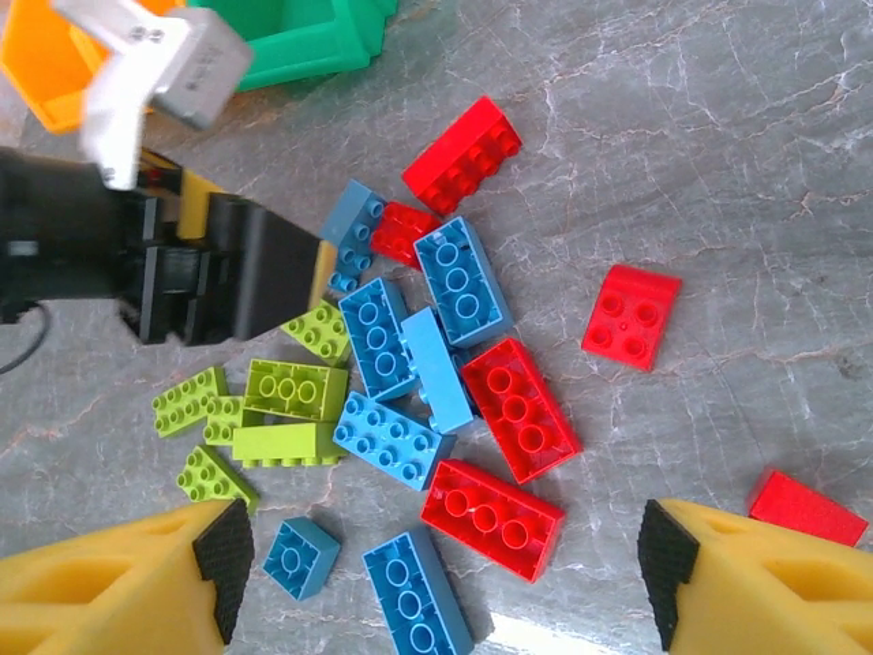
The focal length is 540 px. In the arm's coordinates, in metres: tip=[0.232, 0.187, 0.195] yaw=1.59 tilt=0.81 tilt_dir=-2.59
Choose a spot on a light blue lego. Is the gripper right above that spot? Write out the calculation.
Light blue lego: pixel (407, 576)
Going straight down, the gripper lands at: (624, 472)
Error right in the image ≈ -0.110 m
Error up in the image ≈ -0.054 m
Image right, in the arm's axes = (cos(yaw), sin(yaw)) = (cos(1.59), sin(1.59)) = (-0.019, 1.000)
Image up, in the arm's axes = (-sin(yaw), cos(yaw)) = (-1.000, -0.019)
Move = error right × image right + error up × image up = -0.110 × (-0.019, 1.000) + (-0.054) × (-1.000, -0.019) = (0.056, -0.109) m
Goal = tip + move = (0.232, 0.187) + (0.056, -0.109) = (0.288, 0.078) m
Length of the move = √(0.056² + (-0.109)²) = 0.123 m
Lined up (within 0.02 m)? 0.123 ≥ 0.02, so no
